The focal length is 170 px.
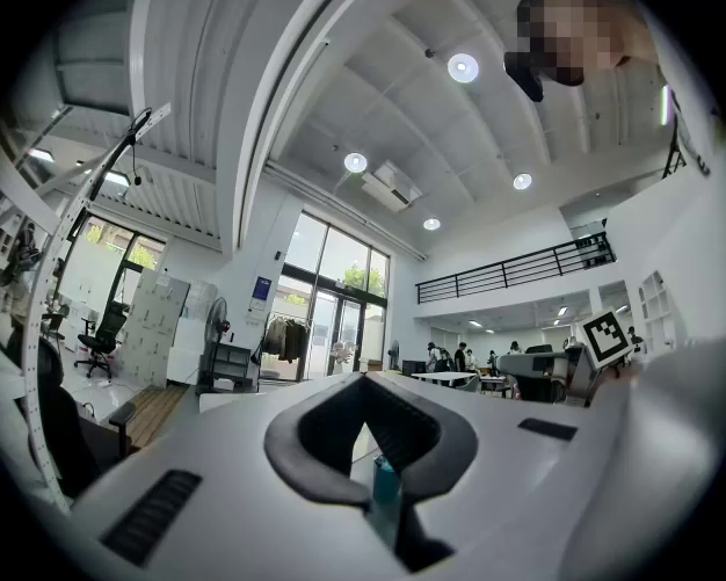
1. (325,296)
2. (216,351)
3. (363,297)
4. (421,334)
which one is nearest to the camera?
(216,351)

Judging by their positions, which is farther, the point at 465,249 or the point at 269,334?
the point at 465,249

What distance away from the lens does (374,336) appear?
5258 mm

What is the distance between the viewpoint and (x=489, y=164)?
12.026 feet

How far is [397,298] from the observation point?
568.0 cm

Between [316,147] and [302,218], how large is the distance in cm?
197.4

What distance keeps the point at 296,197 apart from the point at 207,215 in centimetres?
244.9

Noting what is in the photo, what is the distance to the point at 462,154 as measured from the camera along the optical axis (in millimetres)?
3663

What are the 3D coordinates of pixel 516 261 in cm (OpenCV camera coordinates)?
(437.3, -81.0, 403.6)

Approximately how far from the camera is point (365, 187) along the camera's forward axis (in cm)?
433.1

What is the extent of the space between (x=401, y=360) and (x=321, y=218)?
4905 millimetres

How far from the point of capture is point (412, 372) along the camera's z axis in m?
4.548

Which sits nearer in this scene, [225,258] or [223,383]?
[223,383]

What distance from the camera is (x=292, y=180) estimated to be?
3.738m

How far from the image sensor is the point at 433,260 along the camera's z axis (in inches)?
250.40

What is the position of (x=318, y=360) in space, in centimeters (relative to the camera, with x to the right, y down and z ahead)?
(-107.6, 169.1, 401.9)

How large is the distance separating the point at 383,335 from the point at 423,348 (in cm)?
182.0

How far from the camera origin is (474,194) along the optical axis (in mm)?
4740

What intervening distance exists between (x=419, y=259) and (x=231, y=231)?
6172 mm

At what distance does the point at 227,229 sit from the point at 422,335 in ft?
20.869

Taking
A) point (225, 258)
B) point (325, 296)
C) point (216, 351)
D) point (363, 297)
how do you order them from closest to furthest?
1. point (216, 351)
2. point (225, 258)
3. point (325, 296)
4. point (363, 297)

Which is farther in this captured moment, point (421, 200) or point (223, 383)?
point (421, 200)

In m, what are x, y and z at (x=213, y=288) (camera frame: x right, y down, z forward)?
(-2.568, -0.032, 2.484)
